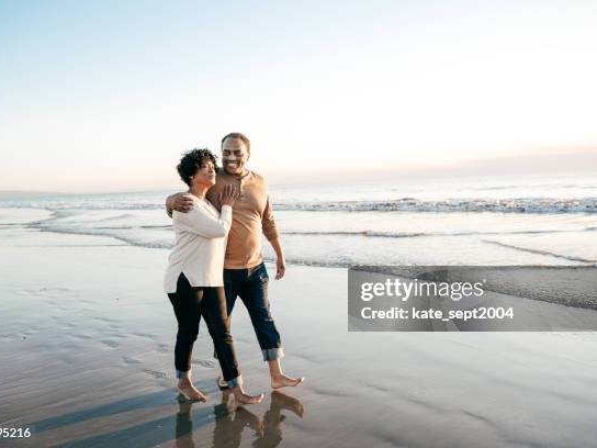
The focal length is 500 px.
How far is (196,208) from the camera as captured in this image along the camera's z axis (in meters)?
3.43

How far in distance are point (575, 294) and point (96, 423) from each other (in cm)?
618

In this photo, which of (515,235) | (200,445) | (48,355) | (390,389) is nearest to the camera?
(200,445)

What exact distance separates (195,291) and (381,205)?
2711cm

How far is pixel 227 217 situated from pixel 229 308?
889 mm

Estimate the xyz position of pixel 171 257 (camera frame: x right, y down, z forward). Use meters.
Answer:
(-0.93, 0.24, 3.67)

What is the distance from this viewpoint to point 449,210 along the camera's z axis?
1008 inches

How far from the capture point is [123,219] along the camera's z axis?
2624 centimetres

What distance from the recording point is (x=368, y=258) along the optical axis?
1061 centimetres

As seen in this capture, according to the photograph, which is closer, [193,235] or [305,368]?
[193,235]

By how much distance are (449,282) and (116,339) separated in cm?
510

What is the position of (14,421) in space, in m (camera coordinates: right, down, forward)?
(-1.95, 1.36, 3.43)

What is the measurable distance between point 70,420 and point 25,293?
4.87m

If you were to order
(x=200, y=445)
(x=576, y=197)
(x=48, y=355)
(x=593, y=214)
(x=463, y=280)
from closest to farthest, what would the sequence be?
(x=200, y=445)
(x=48, y=355)
(x=463, y=280)
(x=593, y=214)
(x=576, y=197)

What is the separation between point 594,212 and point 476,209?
564 centimetres

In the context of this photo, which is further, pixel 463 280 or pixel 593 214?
pixel 593 214

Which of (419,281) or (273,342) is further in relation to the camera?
(419,281)

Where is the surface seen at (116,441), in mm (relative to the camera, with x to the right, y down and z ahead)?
(-1149, 1377, 3163)

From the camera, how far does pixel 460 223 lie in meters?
18.4

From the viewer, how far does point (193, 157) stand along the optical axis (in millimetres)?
3570

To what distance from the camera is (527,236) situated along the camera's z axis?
13591mm

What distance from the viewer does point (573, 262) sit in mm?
9182

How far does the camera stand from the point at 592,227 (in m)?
15.0
